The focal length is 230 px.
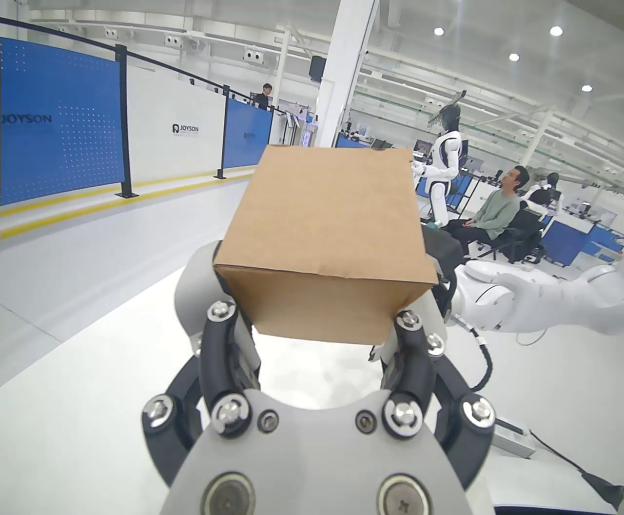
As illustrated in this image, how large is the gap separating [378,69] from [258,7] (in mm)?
2531

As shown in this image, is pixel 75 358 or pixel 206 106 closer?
pixel 75 358

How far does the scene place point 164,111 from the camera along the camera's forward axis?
2078mm

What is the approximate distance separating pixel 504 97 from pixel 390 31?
2.739 metres

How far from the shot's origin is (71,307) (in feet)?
3.200

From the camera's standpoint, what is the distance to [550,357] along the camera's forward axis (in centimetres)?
171.1

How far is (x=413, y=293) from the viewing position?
0.277ft

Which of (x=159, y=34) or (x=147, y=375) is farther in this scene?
(x=159, y=34)

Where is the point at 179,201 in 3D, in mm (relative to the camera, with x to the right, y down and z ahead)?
(-1369, -564, 2271)

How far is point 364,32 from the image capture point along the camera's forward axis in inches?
134.39

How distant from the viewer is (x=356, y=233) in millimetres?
90

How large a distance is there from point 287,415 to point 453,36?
250.71 inches

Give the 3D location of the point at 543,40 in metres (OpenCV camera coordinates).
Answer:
(4.150, -4.004, 3.599)

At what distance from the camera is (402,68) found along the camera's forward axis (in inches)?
184.02

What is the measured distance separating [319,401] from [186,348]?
20.7 cm

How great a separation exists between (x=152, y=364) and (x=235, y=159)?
3.622 metres

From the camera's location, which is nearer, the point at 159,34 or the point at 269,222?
the point at 269,222

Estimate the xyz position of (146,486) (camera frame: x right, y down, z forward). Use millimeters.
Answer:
(-162, 217, 200)

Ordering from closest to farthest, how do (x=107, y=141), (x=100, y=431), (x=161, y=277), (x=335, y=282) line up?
(x=335, y=282), (x=100, y=431), (x=161, y=277), (x=107, y=141)

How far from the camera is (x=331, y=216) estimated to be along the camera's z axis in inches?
3.79

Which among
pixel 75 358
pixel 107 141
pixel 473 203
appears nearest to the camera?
pixel 75 358

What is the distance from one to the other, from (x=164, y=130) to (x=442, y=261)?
9.130ft

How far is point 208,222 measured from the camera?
2049mm
